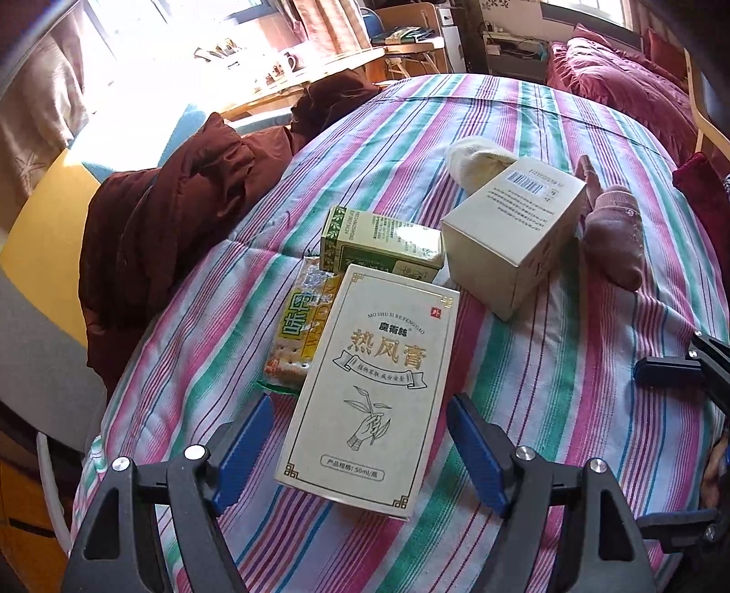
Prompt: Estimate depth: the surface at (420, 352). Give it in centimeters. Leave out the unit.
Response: 10.5

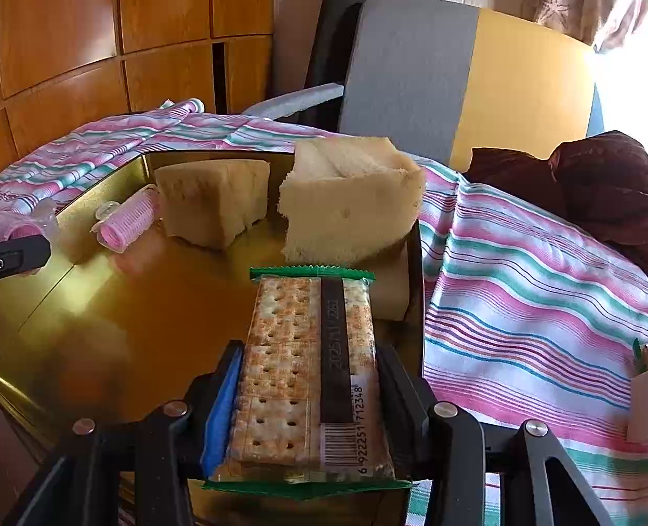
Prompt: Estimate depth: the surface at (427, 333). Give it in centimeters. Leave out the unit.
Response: 18.9

